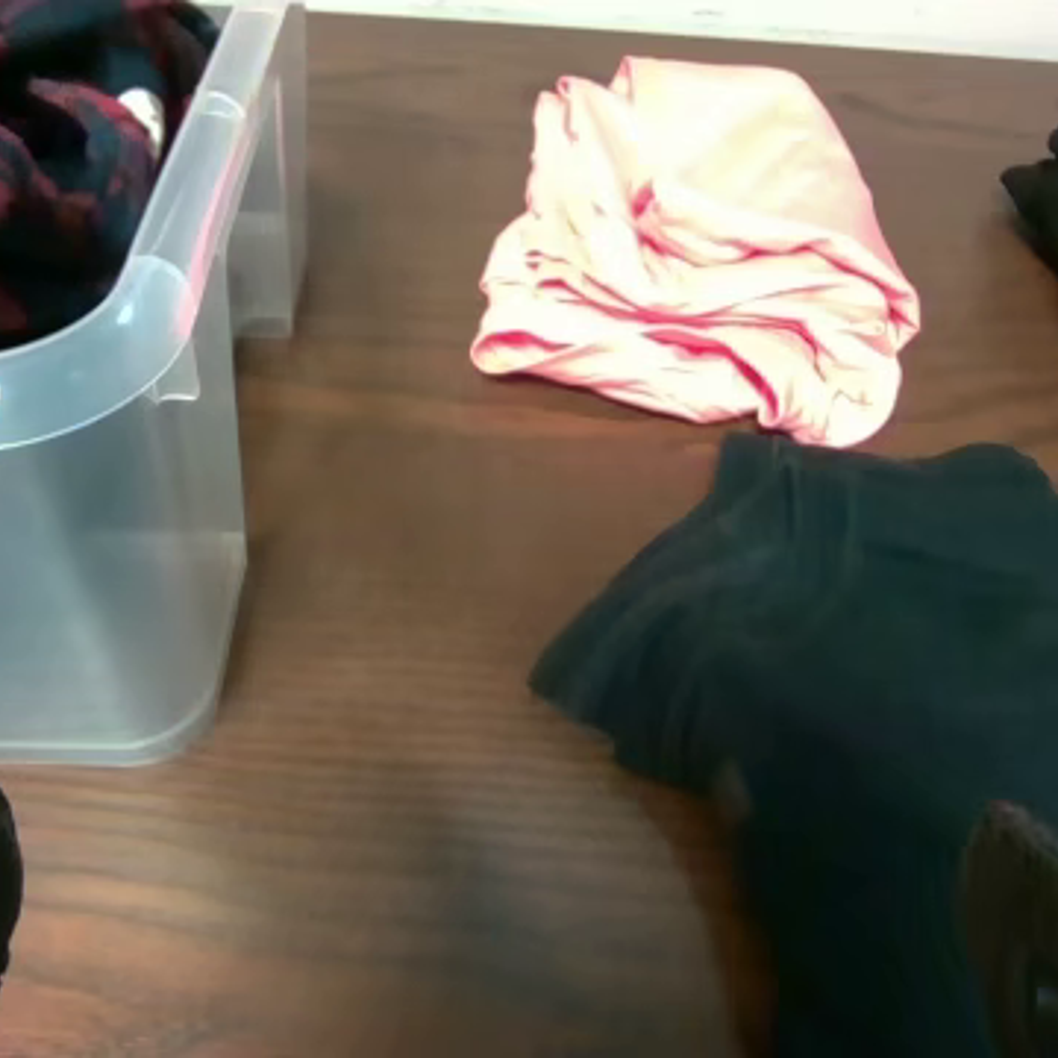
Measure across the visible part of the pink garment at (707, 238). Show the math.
Physical span ≈ 14.6 cm
Edges: (526, 197), (909, 285)
Span in pixels = √((909 − 526)² + (285 − 197)²) = 393 px
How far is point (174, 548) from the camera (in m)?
0.192
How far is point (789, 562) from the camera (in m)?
0.250
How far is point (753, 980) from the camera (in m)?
0.207
